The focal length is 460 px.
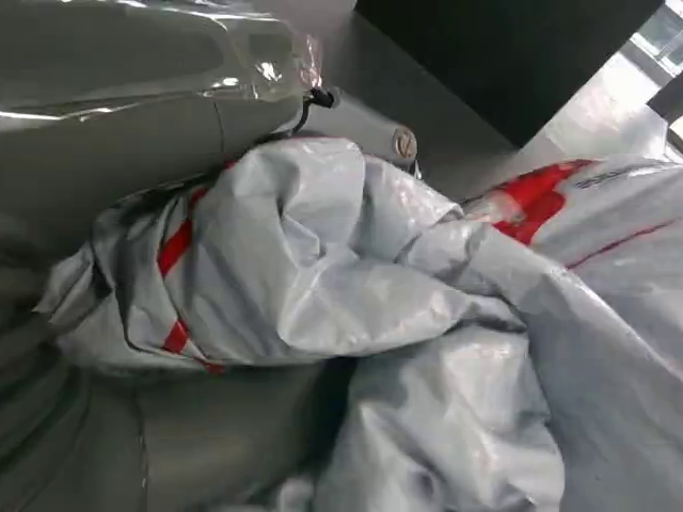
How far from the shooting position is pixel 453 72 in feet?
0.873

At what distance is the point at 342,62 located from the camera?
222 mm

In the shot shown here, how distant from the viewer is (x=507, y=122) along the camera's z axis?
0.261 meters

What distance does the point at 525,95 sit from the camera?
0.260 m

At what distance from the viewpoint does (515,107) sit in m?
0.261

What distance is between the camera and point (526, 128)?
260 millimetres
